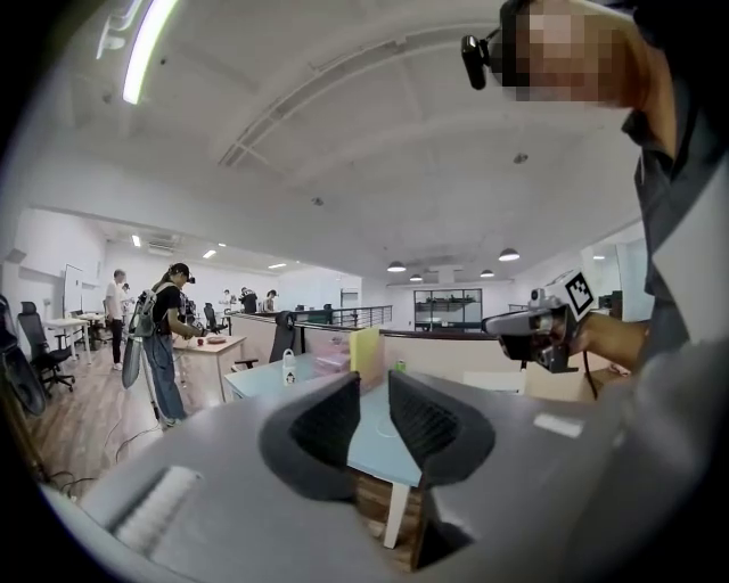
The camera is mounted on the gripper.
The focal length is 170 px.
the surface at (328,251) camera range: 4.133 m
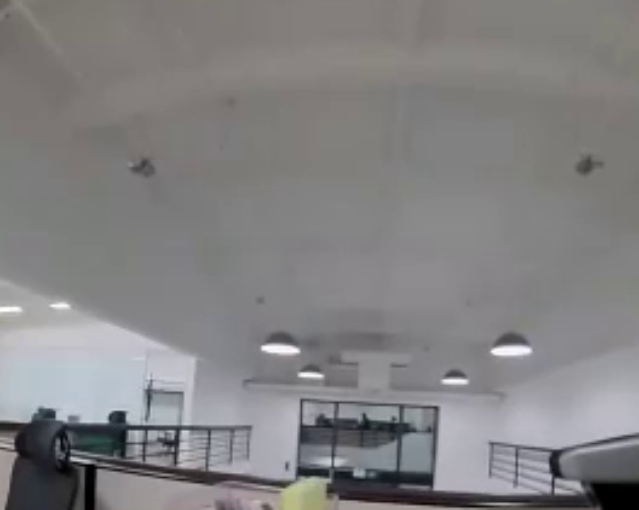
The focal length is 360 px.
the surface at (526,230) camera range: 3.708 m
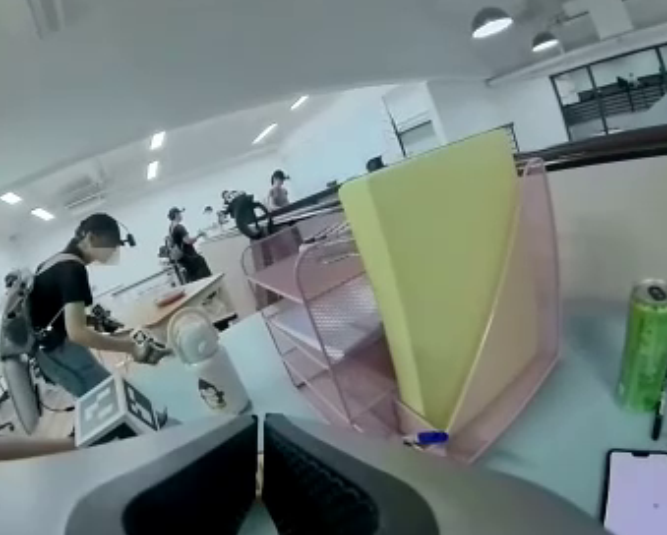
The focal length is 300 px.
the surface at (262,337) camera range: 0.811 m
